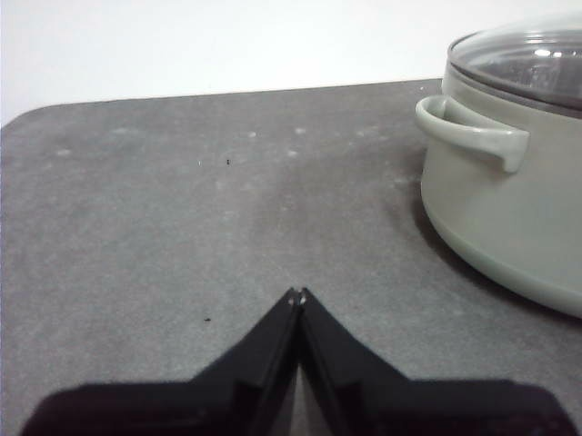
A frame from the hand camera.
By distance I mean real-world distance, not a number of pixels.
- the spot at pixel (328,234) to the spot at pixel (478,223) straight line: 5 in.
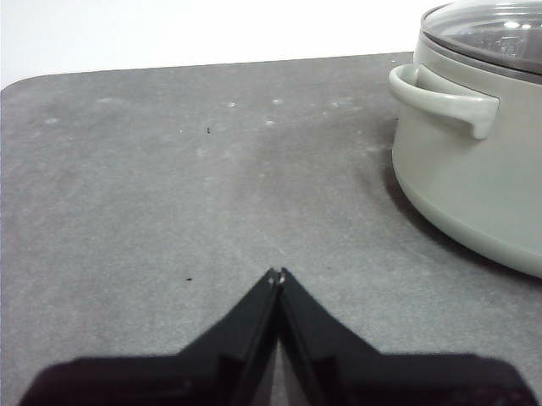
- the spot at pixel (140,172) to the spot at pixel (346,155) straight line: 9 in.
